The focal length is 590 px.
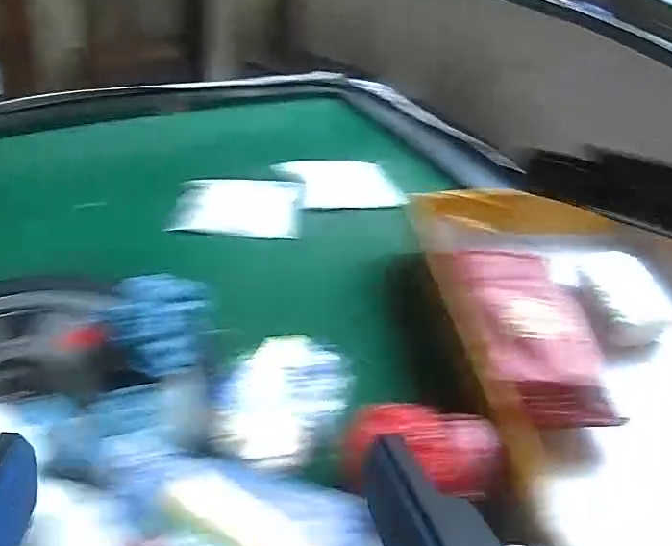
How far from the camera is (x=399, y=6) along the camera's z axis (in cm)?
163.0

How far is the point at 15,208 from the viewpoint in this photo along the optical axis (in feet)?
1.409

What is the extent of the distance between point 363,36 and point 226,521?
1844mm

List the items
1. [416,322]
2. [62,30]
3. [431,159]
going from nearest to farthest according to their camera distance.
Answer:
[416,322] < [431,159] < [62,30]

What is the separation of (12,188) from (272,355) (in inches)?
12.30

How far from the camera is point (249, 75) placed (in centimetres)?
192.8

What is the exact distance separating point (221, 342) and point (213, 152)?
0.864 ft

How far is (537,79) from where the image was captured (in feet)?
4.151

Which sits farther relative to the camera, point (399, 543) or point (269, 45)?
point (269, 45)

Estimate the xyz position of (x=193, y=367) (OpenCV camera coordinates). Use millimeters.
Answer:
(-75, 51, 308)

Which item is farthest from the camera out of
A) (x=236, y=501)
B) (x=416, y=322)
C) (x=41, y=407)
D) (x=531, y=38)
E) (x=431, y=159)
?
(x=531, y=38)

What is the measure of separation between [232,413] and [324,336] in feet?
0.346

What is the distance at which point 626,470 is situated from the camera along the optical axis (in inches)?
10.88

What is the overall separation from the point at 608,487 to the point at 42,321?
0.333 metres

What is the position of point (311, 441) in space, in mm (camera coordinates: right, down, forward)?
(-9, 75, 260)

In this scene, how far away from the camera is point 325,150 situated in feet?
1.873

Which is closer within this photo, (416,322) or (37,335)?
(37,335)

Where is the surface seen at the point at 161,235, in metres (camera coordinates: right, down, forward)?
(-0.126, -0.028, 0.421)

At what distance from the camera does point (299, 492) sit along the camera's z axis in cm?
22.9

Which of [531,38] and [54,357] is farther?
[531,38]

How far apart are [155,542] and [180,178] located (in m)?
0.368

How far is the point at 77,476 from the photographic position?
220 millimetres

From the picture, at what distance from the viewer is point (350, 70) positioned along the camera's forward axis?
73.31 inches
